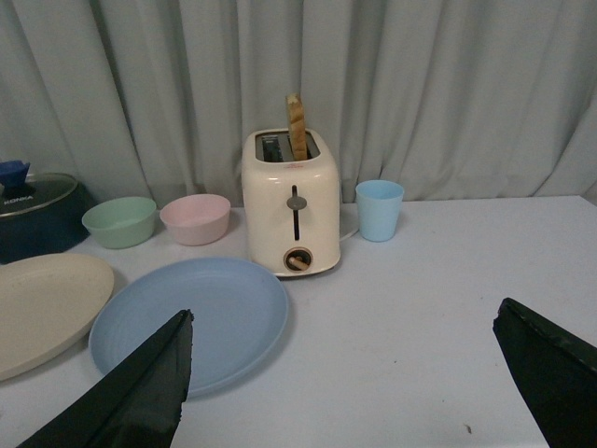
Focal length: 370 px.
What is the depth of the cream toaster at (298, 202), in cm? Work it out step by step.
Real size ≈ 12.5 cm
Edge pixels: (245, 203), (339, 202)
Size in the image = √((339 − 245)² + (203 − 202)²) = 94 px
Depth = focal length × real size / size in the image = 370 × 12.5 / 94 = 49.2 cm
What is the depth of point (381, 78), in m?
0.58
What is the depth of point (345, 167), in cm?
67.9
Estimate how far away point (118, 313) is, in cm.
45.5
